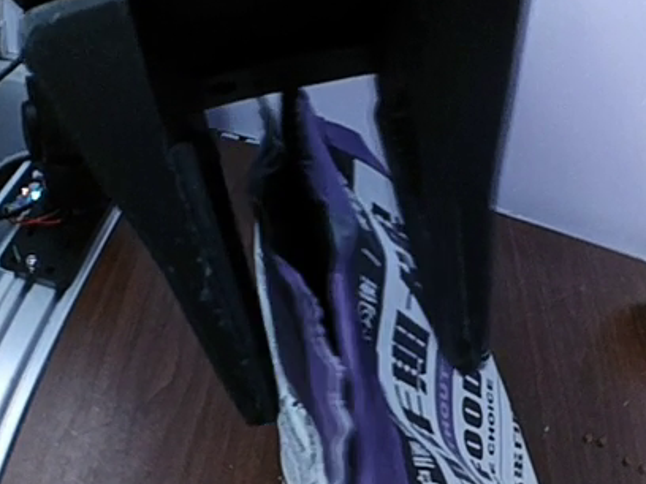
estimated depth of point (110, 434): 340 mm
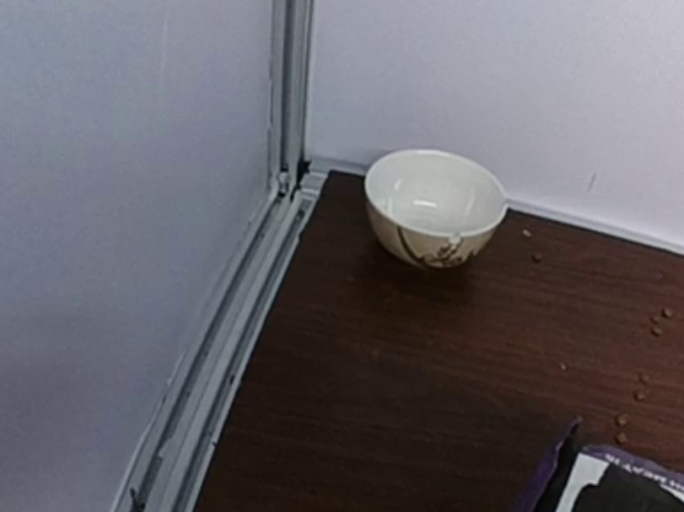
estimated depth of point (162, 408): 416 mm
